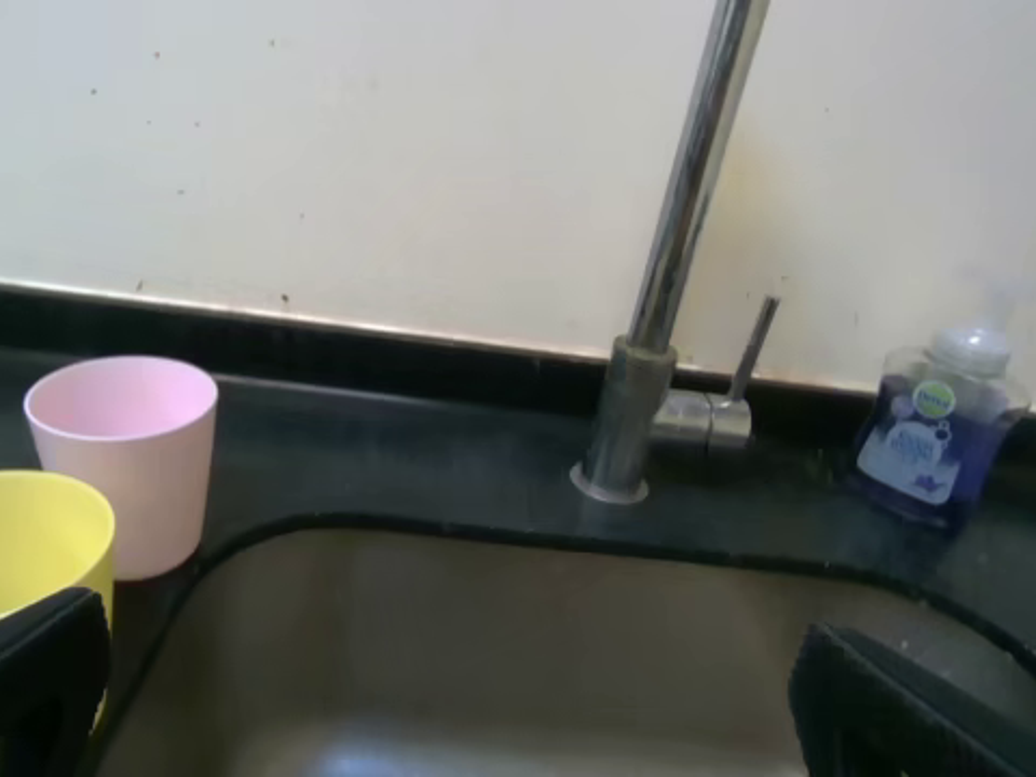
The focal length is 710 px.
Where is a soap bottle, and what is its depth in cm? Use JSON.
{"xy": [950, 402], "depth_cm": 43.1}
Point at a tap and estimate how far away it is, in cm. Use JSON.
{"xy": [648, 411], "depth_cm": 41.2}
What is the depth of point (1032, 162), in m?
0.465
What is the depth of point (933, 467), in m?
0.446
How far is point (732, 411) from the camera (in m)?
0.426
